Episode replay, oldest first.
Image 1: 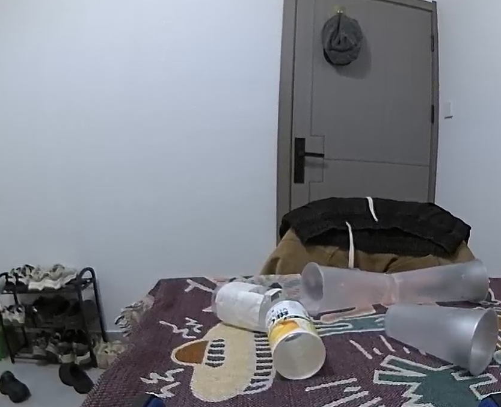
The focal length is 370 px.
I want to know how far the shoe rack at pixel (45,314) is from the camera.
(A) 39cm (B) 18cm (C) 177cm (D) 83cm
C
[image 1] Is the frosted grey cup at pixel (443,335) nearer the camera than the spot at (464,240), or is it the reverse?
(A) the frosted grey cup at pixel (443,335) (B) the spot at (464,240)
A
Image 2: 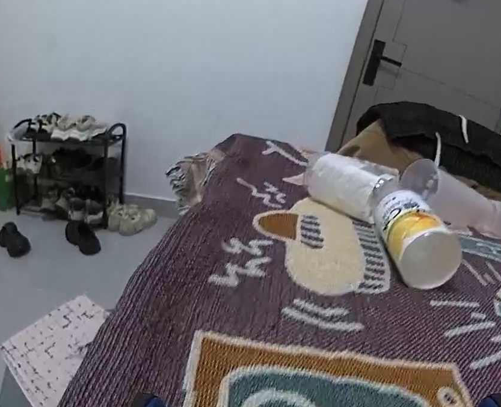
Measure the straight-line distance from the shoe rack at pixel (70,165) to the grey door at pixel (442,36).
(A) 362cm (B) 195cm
B
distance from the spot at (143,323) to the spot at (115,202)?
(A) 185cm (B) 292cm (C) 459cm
A
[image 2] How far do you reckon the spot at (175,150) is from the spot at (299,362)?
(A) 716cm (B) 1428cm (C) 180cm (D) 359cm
C
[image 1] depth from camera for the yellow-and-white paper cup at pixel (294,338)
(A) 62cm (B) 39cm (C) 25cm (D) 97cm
B
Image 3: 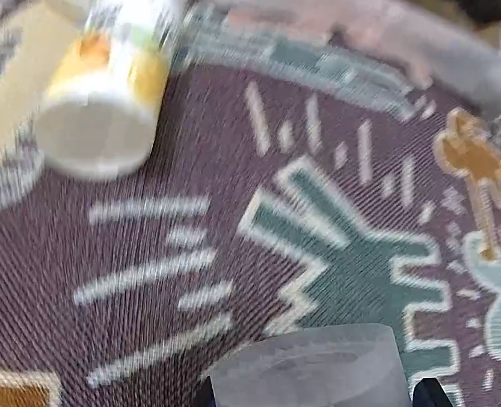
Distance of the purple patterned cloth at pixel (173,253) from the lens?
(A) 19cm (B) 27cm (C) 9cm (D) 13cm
A
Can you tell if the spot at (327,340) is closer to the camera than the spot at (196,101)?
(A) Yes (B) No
A
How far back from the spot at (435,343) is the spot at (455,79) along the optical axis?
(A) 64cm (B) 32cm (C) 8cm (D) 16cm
D
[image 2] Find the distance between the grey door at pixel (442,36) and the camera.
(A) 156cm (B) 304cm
A
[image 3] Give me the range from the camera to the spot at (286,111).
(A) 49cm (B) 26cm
B
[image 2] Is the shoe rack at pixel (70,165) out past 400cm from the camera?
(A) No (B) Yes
A
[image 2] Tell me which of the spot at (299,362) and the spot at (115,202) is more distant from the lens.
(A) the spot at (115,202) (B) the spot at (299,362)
A
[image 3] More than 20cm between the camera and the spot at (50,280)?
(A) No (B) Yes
A
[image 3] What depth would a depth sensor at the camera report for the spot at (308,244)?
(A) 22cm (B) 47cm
A
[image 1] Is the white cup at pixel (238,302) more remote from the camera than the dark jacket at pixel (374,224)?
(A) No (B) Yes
A
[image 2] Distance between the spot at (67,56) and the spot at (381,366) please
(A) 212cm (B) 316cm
A
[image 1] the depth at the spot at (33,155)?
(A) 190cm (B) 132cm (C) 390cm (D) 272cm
A
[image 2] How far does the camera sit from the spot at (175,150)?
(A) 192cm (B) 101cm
A
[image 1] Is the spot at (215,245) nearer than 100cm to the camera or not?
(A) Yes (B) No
B
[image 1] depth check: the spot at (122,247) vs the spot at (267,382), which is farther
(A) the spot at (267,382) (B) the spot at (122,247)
B
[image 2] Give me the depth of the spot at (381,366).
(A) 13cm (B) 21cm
B
